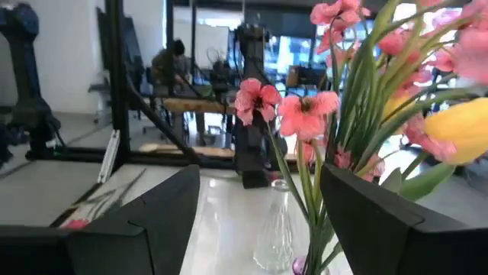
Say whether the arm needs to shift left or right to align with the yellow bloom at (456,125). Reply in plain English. Right for the yellow bloom at (456,125).
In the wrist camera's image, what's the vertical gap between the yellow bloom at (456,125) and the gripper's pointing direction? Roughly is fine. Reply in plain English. Should be 1 centimetre up.
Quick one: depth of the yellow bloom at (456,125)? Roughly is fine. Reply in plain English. Around 15 centimetres.
